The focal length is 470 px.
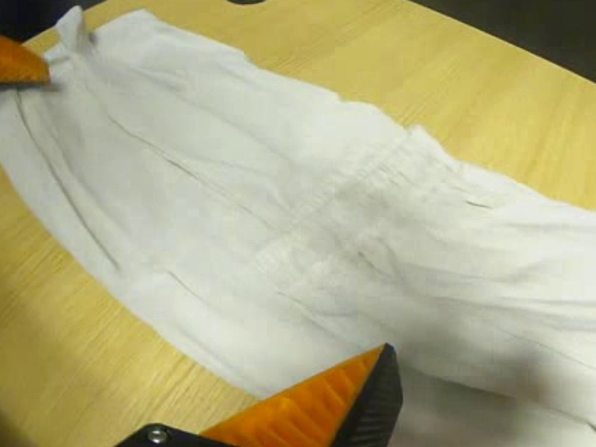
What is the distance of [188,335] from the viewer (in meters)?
0.249

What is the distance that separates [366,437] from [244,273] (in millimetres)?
163

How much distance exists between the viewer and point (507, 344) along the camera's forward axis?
0.761 feet

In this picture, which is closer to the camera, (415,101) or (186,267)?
(186,267)

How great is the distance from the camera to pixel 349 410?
119mm

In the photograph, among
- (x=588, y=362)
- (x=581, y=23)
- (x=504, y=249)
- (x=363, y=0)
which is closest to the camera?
(x=588, y=362)

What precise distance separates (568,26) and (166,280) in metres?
0.452

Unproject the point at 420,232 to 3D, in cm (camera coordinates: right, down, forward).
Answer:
(7.9, 0.7, 28.7)

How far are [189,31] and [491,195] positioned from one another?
0.374 meters

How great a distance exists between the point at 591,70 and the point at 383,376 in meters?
0.458

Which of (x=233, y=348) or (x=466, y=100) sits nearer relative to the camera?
(x=233, y=348)

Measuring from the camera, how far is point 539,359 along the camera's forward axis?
222 mm

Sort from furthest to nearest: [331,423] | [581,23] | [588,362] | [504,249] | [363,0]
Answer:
[363,0] > [581,23] > [504,249] > [588,362] > [331,423]

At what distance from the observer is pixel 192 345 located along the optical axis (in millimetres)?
247

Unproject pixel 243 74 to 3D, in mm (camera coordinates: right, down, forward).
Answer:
(-57, -144, 391)

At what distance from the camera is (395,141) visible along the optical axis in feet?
1.079

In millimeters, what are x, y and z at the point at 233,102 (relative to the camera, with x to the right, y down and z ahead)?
(-59, -108, 369)

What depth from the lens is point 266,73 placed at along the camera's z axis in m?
0.392

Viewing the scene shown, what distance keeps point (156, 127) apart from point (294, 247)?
16.8 centimetres

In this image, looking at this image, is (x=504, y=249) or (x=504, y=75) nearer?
(x=504, y=249)

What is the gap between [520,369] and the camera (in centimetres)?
22.2

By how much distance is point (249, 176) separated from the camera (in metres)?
0.320

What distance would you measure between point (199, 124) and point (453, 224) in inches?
8.42
